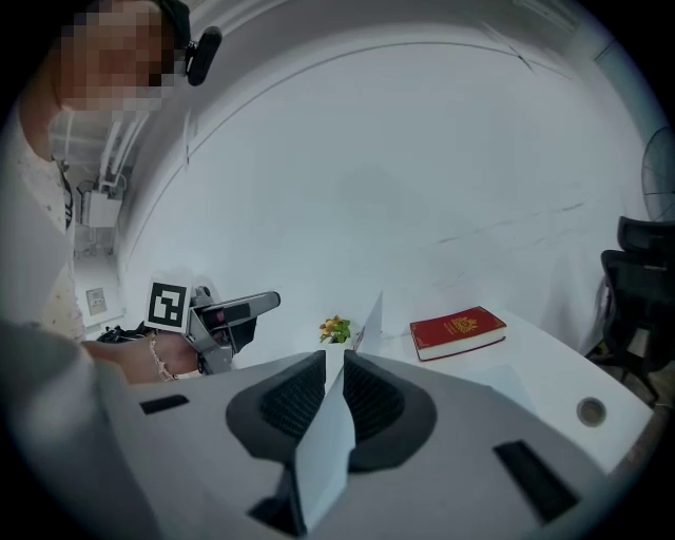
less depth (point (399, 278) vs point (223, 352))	Point (223, 352)
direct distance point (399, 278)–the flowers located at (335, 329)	28.5cm
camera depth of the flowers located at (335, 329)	53.9cm
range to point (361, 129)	49.1cm
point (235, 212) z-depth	66.3cm
